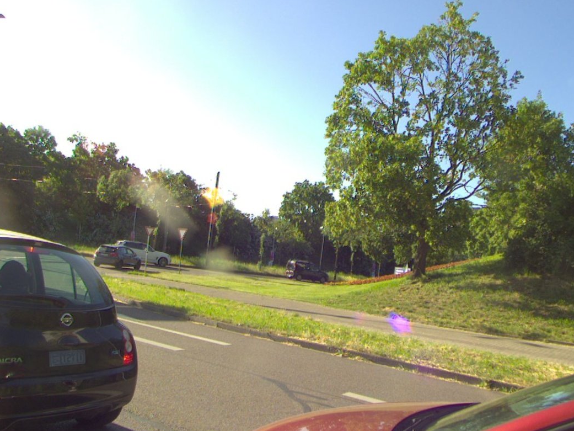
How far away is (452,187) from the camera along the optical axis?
24.2 metres

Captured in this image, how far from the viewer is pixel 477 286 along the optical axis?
70.0 ft

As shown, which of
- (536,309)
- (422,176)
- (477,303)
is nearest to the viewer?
(536,309)

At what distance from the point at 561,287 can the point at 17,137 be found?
71231mm

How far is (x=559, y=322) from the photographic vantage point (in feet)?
54.6

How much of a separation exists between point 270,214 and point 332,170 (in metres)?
29.8

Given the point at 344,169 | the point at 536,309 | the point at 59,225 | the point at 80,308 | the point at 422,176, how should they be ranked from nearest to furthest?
the point at 80,308 < the point at 536,309 < the point at 344,169 < the point at 422,176 < the point at 59,225

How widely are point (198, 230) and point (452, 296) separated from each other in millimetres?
59495

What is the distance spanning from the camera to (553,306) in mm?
18090

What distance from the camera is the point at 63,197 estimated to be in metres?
72.7

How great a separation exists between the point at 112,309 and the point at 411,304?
17.7m

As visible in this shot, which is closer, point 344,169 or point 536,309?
point 536,309

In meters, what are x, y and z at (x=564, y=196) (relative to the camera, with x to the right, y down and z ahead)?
(10.09, -0.64, 20.06)

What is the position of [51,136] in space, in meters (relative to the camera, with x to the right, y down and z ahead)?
(-31.94, -10.17, 74.83)

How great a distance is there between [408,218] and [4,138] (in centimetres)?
5896

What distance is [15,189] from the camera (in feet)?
209

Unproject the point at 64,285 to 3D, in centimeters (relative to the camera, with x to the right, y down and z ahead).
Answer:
(-163, 49, 393)

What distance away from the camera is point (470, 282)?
21994mm

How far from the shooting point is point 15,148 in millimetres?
66525

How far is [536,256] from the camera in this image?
69.2 ft

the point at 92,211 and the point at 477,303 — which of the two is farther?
the point at 92,211

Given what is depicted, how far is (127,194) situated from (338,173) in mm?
37700

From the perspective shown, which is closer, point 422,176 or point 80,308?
point 80,308
